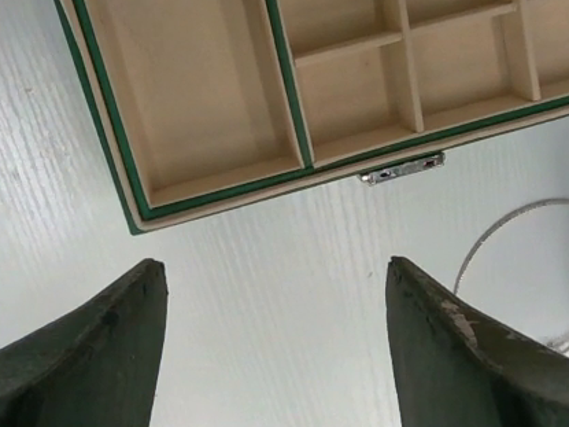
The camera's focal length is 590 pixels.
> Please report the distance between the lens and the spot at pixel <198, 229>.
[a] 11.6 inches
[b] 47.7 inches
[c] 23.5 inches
[a]
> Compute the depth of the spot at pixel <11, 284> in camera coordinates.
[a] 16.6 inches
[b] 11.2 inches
[b]
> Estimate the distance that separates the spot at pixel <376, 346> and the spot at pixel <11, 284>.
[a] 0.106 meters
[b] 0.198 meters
[b]
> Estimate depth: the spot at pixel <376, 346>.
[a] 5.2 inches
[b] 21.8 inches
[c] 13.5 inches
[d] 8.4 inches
[c]
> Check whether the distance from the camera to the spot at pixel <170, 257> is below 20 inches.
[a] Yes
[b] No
[a]
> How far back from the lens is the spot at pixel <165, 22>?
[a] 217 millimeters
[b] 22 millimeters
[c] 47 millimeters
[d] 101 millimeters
[a]
